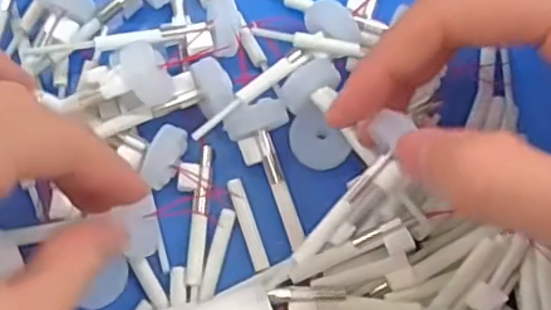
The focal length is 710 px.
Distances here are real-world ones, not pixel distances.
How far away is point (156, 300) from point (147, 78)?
0.225 feet

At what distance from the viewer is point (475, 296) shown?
0.215m

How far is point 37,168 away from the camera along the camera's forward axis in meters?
0.153

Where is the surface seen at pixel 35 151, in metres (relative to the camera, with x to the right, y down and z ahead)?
(-0.052, -0.001, 0.152)

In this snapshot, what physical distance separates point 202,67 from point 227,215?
4.9 cm

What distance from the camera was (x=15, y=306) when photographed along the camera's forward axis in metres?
0.147

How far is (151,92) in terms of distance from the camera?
0.219 metres

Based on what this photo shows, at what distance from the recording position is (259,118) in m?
0.231

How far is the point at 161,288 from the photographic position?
223 millimetres

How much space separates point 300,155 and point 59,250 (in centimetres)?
9.3

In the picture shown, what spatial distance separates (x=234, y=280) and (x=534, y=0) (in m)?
0.122

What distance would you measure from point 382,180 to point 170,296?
0.077 meters

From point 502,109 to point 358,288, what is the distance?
79 mm

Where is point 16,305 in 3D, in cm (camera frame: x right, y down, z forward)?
(-5.4, 3.1, 14.7)

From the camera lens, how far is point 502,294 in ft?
0.699

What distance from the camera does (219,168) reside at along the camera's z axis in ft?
0.776

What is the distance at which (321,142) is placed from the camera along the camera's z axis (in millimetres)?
238

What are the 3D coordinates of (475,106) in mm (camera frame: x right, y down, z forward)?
(68, -17, 246)
